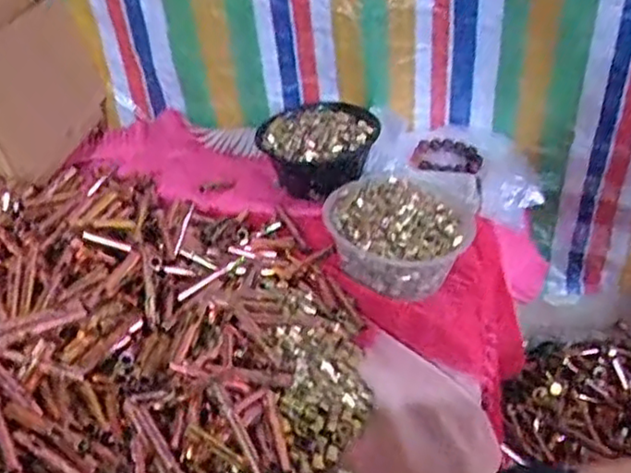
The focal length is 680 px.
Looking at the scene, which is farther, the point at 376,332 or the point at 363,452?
the point at 376,332

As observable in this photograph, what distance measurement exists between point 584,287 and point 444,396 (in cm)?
62.8

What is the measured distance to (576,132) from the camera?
1.041 meters

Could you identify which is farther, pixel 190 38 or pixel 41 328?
pixel 190 38

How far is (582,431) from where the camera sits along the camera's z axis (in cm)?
105.4

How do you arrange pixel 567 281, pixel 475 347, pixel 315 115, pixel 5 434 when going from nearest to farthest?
1. pixel 5 434
2. pixel 475 347
3. pixel 315 115
4. pixel 567 281

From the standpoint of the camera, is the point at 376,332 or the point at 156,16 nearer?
the point at 376,332

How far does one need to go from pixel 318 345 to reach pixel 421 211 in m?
0.189

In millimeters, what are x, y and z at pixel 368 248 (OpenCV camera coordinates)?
(55, 13, 714)

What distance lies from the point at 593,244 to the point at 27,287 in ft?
2.820

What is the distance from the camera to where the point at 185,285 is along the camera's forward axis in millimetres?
742

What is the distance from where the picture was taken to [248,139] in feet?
3.246

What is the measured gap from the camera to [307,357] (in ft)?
2.192

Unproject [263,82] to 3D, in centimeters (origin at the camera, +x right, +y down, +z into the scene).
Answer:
(-7.7, -23.0, 101.9)

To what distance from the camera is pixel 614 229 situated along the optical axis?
1.099 meters

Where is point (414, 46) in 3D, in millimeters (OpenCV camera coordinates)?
(136, -262, 949)

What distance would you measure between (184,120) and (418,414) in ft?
2.086

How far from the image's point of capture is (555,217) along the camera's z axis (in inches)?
42.62

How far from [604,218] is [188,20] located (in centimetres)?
69.7

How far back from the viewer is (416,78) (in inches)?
38.59

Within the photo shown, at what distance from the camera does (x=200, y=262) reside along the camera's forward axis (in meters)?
0.764

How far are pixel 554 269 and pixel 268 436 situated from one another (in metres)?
0.723

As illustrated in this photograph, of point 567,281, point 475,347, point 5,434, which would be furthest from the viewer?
point 567,281
